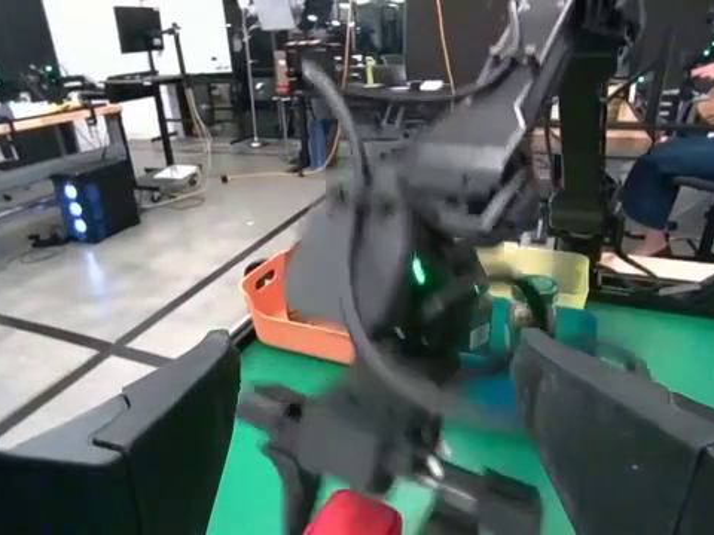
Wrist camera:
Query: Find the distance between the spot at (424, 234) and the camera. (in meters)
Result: 0.231 m
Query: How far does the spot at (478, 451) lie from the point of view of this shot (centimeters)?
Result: 45.1 cm
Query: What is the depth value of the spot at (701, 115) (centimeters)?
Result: 223.2 cm
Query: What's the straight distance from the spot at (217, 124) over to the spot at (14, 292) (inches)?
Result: 144.2 in
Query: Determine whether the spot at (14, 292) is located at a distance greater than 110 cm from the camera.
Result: Yep
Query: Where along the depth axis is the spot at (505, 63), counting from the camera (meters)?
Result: 0.327 m
